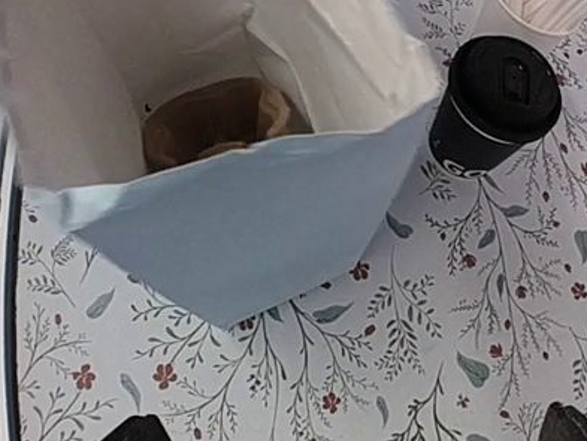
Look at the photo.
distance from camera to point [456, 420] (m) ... 0.36
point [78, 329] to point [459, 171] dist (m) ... 0.33
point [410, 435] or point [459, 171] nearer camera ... point [410, 435]
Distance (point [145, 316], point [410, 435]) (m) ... 0.22
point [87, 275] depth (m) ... 0.38
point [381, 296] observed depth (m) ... 0.39
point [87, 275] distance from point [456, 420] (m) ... 0.30
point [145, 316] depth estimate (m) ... 0.37
